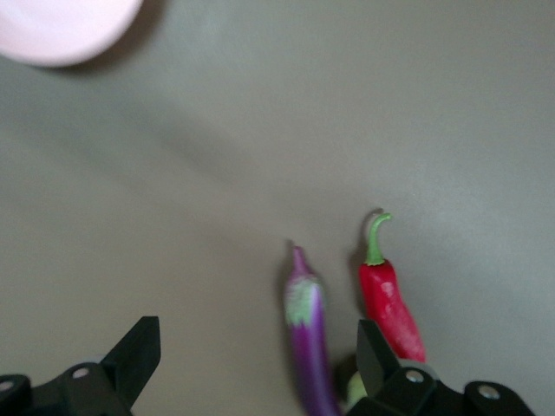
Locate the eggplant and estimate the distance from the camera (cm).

<308, 338>, 32.8cm

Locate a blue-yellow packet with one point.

not visible

